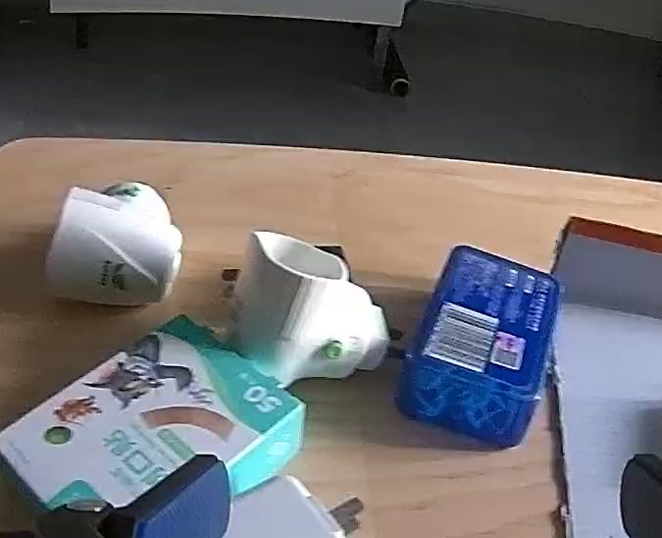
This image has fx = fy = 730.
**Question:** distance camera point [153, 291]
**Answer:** ~12.6 inches

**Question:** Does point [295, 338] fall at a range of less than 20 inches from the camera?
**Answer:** Yes

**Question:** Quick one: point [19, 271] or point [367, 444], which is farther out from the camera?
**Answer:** Point [19, 271]

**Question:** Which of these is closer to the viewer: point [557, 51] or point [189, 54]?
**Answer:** Point [189, 54]

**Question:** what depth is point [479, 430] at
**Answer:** ~11.5 inches

